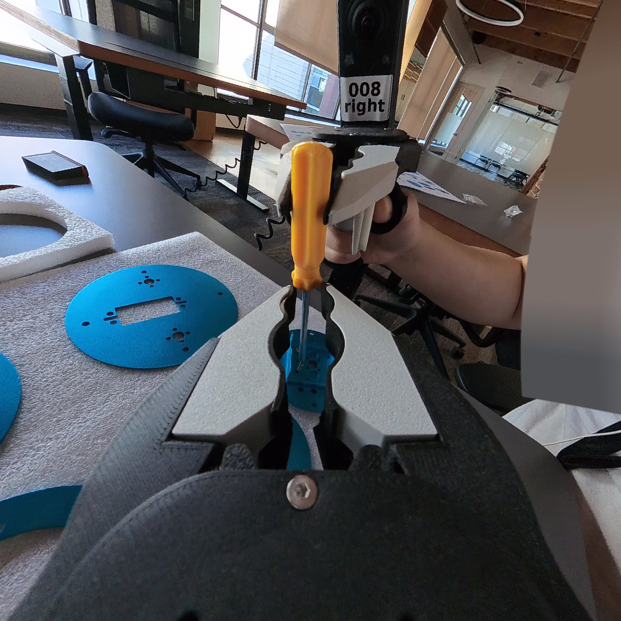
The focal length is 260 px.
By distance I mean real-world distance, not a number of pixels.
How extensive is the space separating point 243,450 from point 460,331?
186.3 centimetres

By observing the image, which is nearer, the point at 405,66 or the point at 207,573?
the point at 207,573

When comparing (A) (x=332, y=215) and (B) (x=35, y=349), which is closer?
(A) (x=332, y=215)

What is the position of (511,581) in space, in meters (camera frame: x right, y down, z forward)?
(0.031, 0.041, 0.040)

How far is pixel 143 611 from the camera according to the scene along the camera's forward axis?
3.8 cm

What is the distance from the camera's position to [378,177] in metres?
0.13

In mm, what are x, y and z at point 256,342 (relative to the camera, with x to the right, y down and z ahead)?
(-19, 11, 93)

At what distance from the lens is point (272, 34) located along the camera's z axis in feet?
11.73

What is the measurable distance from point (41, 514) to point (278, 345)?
0.420ft

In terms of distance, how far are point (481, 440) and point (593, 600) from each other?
210mm

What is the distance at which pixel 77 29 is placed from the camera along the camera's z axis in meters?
0.98

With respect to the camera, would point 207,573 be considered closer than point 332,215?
Yes

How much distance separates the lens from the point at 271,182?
8.693 ft

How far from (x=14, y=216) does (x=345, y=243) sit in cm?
31.9

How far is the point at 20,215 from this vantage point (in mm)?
254

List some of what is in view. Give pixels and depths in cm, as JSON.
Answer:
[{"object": "foam sheet", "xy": [50, 386], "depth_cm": 15.2}, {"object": "orange screwdriver", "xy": [310, 215], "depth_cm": 11.6}]

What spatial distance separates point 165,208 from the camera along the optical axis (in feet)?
1.13

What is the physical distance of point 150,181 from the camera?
39.0 centimetres
